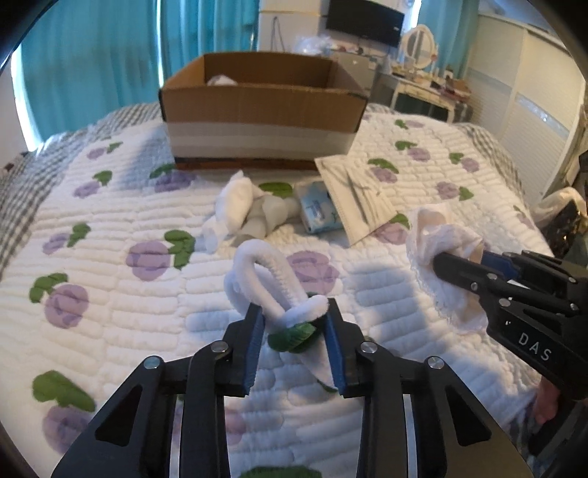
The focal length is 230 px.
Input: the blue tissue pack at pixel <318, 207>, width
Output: A grasp on the blue tissue pack at pixel <318, 207> requires a jaw opening of about 3.1 cm.
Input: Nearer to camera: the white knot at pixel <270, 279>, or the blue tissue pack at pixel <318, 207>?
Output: Comparing the white knot at pixel <270, 279> with the blue tissue pack at pixel <318, 207>, the nearer to the camera is the white knot.
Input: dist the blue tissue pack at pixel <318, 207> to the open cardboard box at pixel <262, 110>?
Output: The blue tissue pack at pixel <318, 207> and the open cardboard box at pixel <262, 110> sit about 11.1 cm from each other.
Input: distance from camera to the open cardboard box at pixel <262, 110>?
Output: The open cardboard box at pixel <262, 110> appears at a camera distance of 19.1 cm.
